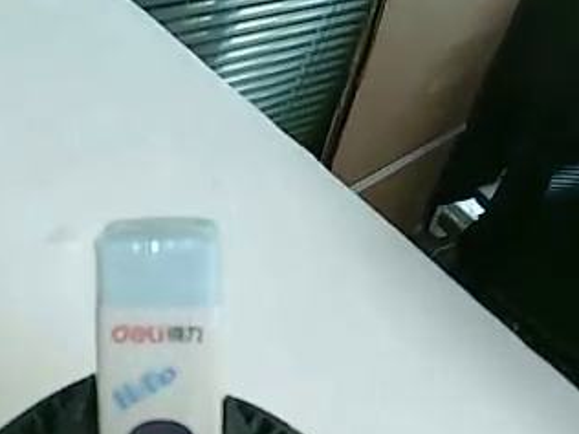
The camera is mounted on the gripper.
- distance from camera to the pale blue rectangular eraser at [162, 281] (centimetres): 11
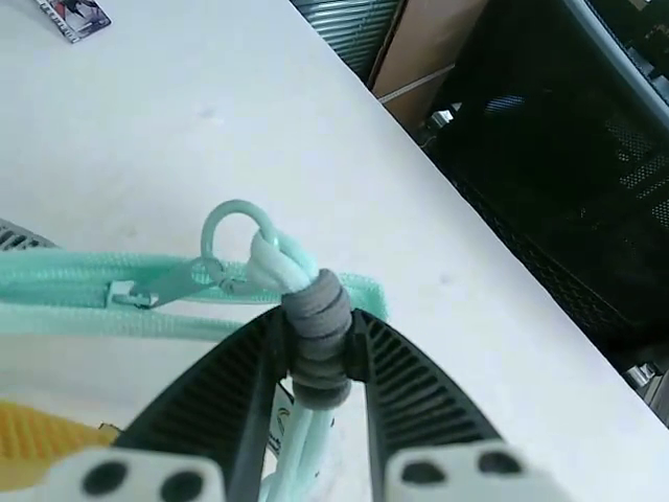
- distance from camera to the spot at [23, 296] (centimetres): 15
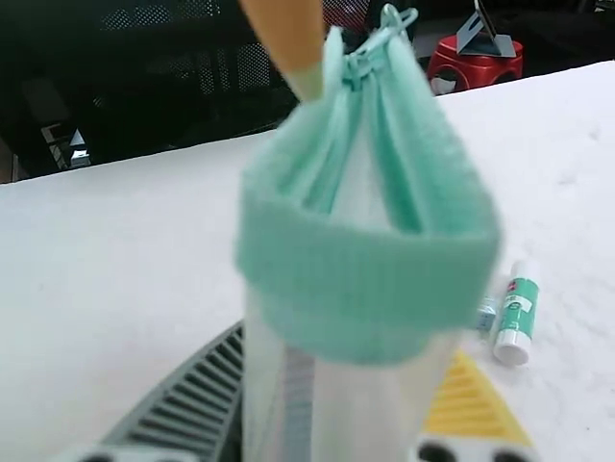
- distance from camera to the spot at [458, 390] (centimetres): 9
